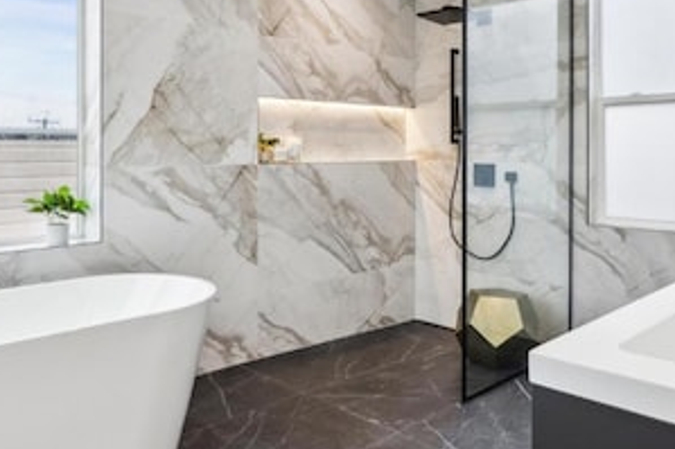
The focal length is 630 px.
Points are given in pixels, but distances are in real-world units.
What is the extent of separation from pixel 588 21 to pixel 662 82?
0.53m

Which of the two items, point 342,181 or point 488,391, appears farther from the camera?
point 342,181

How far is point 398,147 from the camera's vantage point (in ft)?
15.0

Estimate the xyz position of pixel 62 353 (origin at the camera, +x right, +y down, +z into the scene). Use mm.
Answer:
(-865, 393, 2028)

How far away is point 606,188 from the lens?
3.58m

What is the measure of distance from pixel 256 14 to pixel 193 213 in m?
1.18

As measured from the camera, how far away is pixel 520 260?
10.8 ft

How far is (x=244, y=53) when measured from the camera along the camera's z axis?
3.44 m

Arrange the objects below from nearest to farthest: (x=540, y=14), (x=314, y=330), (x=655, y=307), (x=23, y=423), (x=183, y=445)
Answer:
(x=655, y=307)
(x=23, y=423)
(x=183, y=445)
(x=540, y=14)
(x=314, y=330)

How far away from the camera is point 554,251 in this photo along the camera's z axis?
350 cm

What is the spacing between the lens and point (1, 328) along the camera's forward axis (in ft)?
8.53

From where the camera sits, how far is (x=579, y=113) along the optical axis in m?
3.57

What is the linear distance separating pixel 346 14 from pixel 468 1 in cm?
129

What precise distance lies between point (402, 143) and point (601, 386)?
146 inches

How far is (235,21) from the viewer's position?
3377mm

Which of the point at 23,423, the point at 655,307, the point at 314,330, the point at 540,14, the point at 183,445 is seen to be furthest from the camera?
the point at 314,330

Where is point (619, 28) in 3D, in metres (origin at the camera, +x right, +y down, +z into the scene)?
(1.58, -1.11, 3.44)

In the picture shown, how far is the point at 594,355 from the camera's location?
1.06 metres

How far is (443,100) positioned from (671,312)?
10.5ft

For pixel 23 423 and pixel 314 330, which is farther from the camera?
pixel 314 330

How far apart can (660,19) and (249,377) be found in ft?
9.55

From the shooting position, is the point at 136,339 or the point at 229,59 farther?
the point at 229,59

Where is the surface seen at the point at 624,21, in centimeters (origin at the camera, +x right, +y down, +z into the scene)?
(159, -114, 342)
